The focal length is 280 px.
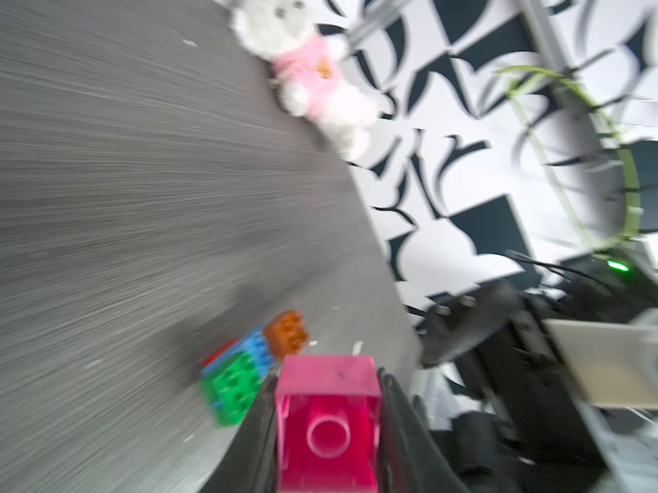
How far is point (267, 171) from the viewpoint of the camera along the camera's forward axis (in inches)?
15.44

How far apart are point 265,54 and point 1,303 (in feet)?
1.465

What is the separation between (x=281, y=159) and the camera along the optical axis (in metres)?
0.434

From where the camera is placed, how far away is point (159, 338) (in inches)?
8.14

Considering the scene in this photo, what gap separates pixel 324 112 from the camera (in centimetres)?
49.7

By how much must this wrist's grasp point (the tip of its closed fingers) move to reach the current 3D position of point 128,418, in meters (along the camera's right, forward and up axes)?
(-0.127, 0.081, -0.055)

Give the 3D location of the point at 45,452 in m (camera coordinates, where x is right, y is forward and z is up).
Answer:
(-0.148, 0.145, -0.101)

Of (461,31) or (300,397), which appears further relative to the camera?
(461,31)

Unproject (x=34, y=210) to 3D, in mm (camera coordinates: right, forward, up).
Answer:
(-184, 169, 21)

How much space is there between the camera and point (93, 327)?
176 mm

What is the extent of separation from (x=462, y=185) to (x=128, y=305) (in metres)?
0.633

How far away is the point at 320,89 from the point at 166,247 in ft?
1.222

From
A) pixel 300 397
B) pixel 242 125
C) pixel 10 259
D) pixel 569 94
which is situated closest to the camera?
pixel 300 397

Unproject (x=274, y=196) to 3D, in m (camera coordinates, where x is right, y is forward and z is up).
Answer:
(-0.076, 0.387, 0.067)

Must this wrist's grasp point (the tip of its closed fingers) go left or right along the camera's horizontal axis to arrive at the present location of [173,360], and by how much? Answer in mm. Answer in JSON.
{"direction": "left", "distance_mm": 117}

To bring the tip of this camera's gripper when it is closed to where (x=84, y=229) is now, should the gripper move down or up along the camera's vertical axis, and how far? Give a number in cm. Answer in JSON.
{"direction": "up", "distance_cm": 5.9}

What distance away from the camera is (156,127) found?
0.857 feet

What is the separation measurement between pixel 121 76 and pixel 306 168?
291 millimetres

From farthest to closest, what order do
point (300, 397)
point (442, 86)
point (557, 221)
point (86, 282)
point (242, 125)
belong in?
1. point (442, 86)
2. point (557, 221)
3. point (242, 125)
4. point (86, 282)
5. point (300, 397)

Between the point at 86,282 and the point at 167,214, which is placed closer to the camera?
the point at 86,282

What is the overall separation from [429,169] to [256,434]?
26.12 inches

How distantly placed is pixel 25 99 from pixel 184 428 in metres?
0.241

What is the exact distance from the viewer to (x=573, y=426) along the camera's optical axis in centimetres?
16.8

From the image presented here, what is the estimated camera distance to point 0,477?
0.132 meters

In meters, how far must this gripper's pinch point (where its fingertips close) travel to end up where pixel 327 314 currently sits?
0.310

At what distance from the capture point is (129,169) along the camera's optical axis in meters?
0.226
